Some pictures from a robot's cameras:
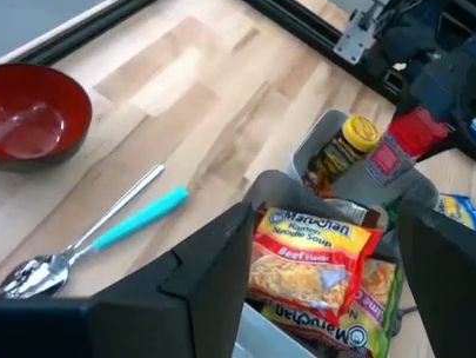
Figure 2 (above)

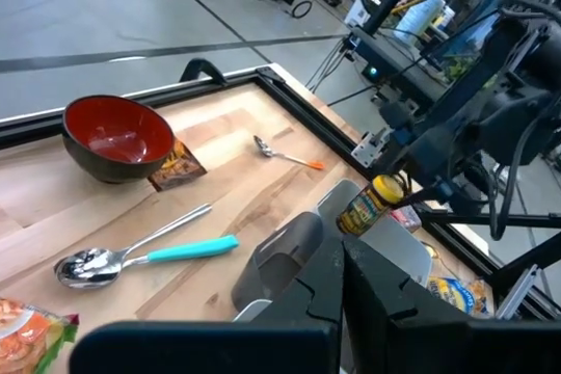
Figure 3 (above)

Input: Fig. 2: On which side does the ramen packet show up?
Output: Right.
